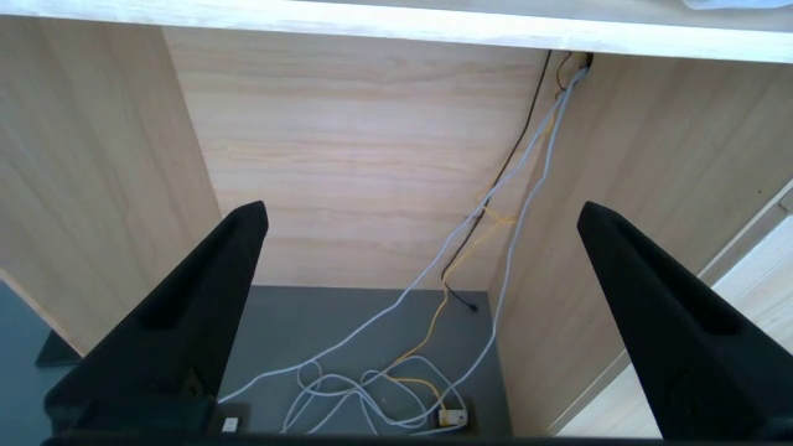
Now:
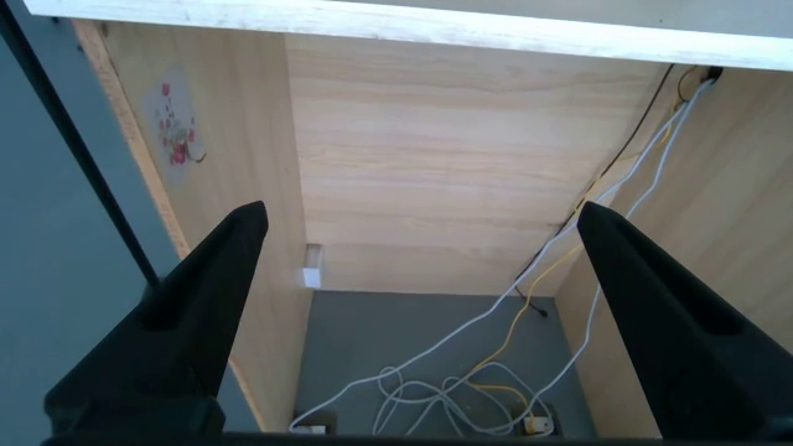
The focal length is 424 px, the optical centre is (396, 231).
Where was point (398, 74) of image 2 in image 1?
[281, 67]
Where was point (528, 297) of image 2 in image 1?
[460, 292]
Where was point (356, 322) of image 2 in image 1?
[284, 315]
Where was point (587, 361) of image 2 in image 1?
[507, 355]
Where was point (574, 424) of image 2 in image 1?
[489, 416]
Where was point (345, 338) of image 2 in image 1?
[270, 330]
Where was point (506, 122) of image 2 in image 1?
[397, 113]
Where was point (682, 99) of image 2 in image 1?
[561, 88]
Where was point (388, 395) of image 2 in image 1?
[304, 388]
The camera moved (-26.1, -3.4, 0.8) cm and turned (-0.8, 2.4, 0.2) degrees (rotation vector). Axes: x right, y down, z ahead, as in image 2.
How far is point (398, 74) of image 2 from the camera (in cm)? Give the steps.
Same point in image 1: (281, 67)
Lens distortion: small
Without the rotation = (281, 67) rotated by (0.8, -2.4, -0.2) degrees = (260, 59)
Shift in x = 260 − 398 = -138 px
Pixels from centre = 260 − 396 = -136 px
Depth = (focal length × move right − pixels from centre × move ahead) / shift = (424 × (-26.1) − (-136) × 0.8) / (-138) = (-11066.4 − (-108.8)) / (-138) = -10957.6 / (-138) = 79.4 cm
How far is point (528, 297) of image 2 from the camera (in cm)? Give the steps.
Same point in image 1: (460, 292)
Lens distortion: small
Without the rotation = (460, 292) rotated by (0.8, -2.4, -0.2) degrees = (442, 285)
Shift in x = 442 − 528 = -86 px
Pixels from centre = 442 − 396 = 46 px
Depth = (focal length × move right − pixels from centre × move ahead) / shift = (424 × (-26.1) − 46 × 0.8) / (-86) = (-11066.4 − 36.8) / (-86) = -11103.2 / (-86) = 129.1 cm
